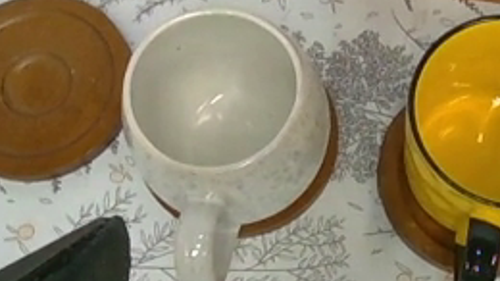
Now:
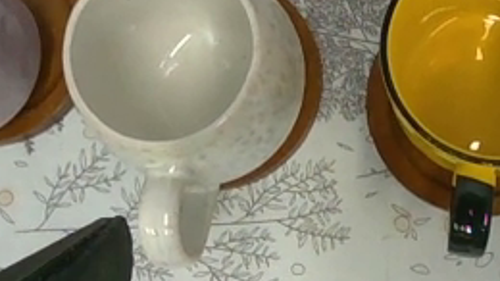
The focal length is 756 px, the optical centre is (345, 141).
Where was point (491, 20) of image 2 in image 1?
[497, 101]
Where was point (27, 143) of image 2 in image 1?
[54, 182]
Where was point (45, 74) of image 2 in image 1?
[81, 118]
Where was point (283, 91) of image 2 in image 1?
[315, 136]
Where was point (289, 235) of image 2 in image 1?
out of view
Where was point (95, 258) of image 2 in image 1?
on the gripper
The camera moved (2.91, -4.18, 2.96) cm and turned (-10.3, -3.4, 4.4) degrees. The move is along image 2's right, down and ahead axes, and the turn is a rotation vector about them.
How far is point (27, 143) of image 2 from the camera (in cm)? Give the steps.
Same point in image 1: (54, 182)
Lens distortion: small
Without the rotation = (54, 182) rotated by (10.3, 3.4, -4.4) degrees = (102, 66)
Shift in y = 66 − 143 = -77 px
Pixels from centre = 66 − 141 = -75 px
Depth = (focal length × move down − pixels from centre × move ahead) ÷ shift = (756 × (-4.18) − (-75) × 2.96) ÷ (-77) = (-3160.08 − (-222)) ÷ (-77) = -2938.08 ÷ (-77) = 38.2 cm
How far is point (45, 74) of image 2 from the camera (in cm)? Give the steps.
Same point in image 1: (81, 118)
Lens distortion: small
Without the rotation = (81, 118) rotated by (10.3, 3.4, -4.4) degrees = (120, 0)
Shift in x = 120 − 45 = 75 px
Pixels from centre = 120 − 345 = -225 px
Depth = (focal length × move right − pixels from centre × move ahead) ÷ shift = (756 × 2.91 − (-225) × 2.96) ÷ 75 = (2199.96 − (-666)) ÷ 75 = 2865.96 ÷ 75 = 38.2 cm
